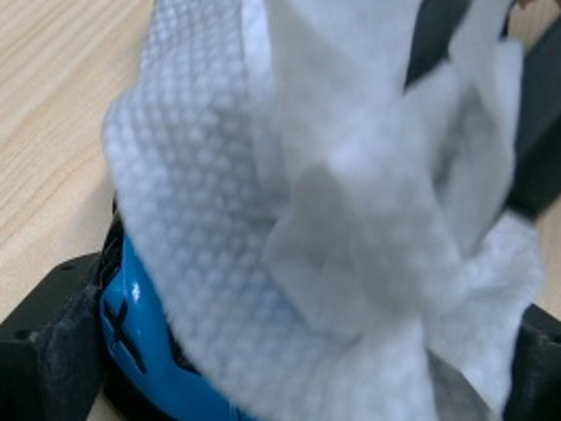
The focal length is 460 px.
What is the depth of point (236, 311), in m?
0.072
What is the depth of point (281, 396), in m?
0.061
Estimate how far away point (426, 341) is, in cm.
6.3
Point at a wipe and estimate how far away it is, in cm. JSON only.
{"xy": [313, 177], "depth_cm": 5.1}
